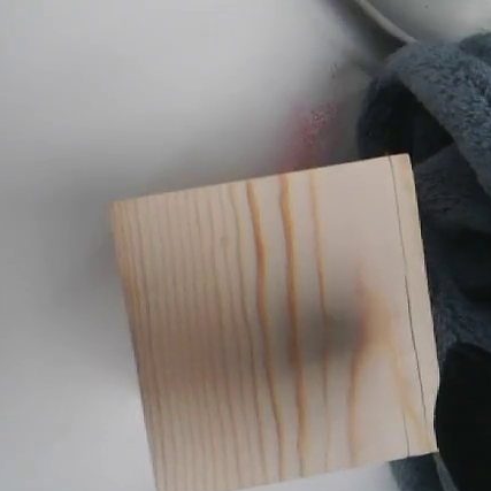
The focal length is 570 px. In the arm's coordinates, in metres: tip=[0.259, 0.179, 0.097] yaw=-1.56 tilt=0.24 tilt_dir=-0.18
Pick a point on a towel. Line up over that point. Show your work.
Towel: pixel (474, 108)
Spot straight below the gripper: (198, 369)
Error right in the image ~ 0.070 m
Error up in the image ~ 0.069 m
Image right, in the arm's axes = (cos(yaw), sin(yaw)) = (cos(-1.56), sin(-1.56)) = (0.011, -1.000)
Image up, in the arm's axes = (-sin(yaw), cos(yaw)) = (1.000, 0.011)
Move = error right * image right + error up * image up = 0.070 * (0.011, -1.000) + 0.069 * (1.000, 0.011) = (0.070, -0.069) m
New position = tip + move = (0.259, 0.179) + (0.070, -0.069) = (0.329, 0.110) m
Distance to move = sqrt(0.070**2 + (-0.069)**2) = 0.098 m
Lined up already (within 0.02 m)? 0.098 >= 0.02, so no
